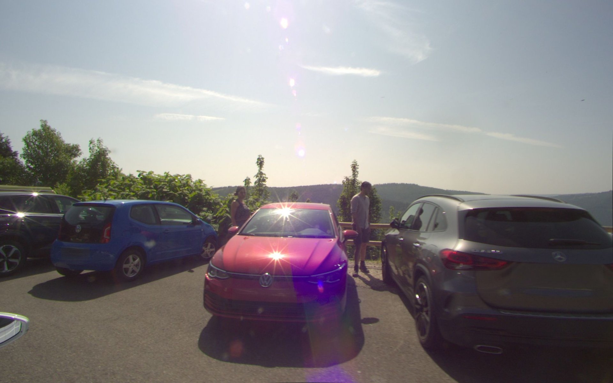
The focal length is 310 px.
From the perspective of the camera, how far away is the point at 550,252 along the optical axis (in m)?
2.58

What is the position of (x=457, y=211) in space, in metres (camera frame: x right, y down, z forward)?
(1.53, 0.14, 3.19)

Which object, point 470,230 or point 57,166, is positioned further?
point 57,166

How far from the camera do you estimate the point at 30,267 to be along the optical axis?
22.3 feet

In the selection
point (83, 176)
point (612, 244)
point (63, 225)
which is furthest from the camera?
point (83, 176)

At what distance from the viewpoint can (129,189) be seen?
11407mm

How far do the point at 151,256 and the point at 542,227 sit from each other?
6.24 m

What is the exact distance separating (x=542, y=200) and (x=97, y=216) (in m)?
6.61

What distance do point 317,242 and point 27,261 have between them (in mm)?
7455

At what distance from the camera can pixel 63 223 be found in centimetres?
590

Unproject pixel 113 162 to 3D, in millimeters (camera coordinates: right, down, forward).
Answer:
(-11692, -2016, 18994)

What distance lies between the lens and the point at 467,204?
3.16m

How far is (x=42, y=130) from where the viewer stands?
28582mm

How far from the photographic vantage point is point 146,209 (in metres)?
6.56

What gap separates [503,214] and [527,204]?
233 mm

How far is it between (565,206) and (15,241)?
878cm

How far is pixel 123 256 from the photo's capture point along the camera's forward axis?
557 centimetres

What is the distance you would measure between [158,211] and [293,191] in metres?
9.62

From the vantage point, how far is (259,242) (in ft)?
13.4

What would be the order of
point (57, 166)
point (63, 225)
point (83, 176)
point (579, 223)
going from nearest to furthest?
1. point (579, 223)
2. point (63, 225)
3. point (83, 176)
4. point (57, 166)

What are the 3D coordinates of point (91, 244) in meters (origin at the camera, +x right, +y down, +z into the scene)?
(-3.76, 0.78, 5.47)

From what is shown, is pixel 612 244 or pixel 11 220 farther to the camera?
pixel 11 220

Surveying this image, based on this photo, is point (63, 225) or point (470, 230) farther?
point (63, 225)
